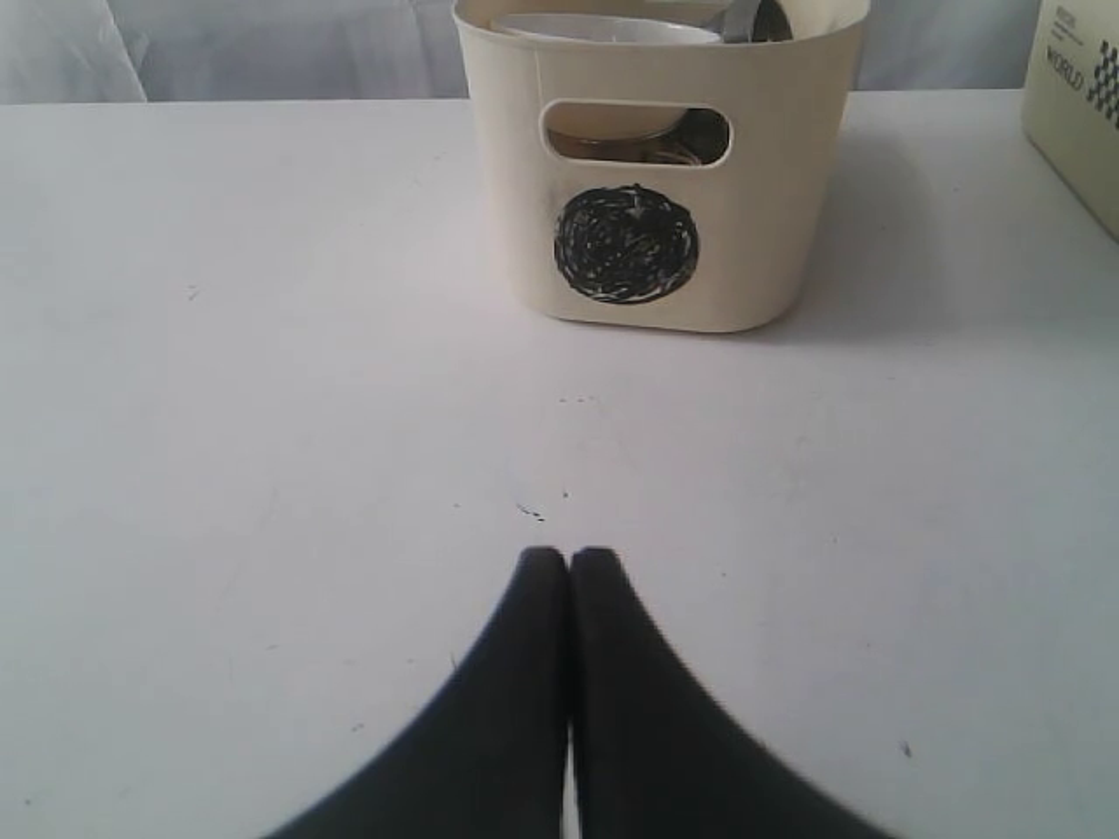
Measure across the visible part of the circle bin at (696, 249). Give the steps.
True size ~ 15.2 cm
Opposite edges: (483, 166), (829, 166)
Size in pixels = 829 - 483 = 346 px
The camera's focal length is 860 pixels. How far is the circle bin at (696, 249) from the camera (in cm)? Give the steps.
Depth = focal length * true size / size in pixels = 860 * 15.2 / 346 = 37.8 cm
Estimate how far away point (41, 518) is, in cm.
34.5
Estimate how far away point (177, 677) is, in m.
0.286
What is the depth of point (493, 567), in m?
0.315
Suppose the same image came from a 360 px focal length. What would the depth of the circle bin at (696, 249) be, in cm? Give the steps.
Depth = focal length * true size / size in pixels = 360 * 15.2 / 346 = 15.8 cm
